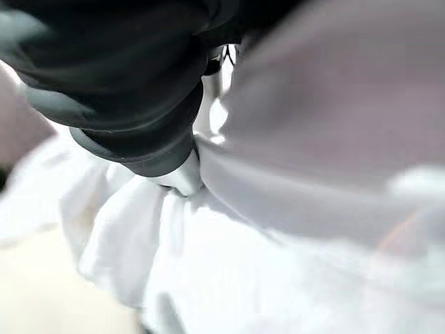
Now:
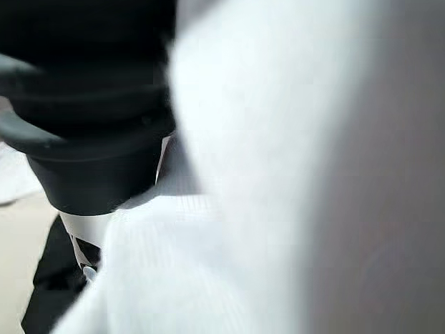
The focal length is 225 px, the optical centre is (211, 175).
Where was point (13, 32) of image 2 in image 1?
on the gripper
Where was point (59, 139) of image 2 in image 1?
moved
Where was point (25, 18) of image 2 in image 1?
on the gripper
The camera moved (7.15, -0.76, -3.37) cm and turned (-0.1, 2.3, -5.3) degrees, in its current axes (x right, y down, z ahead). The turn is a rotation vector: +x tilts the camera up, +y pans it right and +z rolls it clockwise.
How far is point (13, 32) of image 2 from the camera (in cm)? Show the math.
Match in image 1: it moves with the camera, so can't triangulate
Depth by eye ≈ 4.0 cm
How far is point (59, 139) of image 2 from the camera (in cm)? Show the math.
Match in image 1: it moved, so can't triangulate
Depth by eye ≈ 5.5 cm
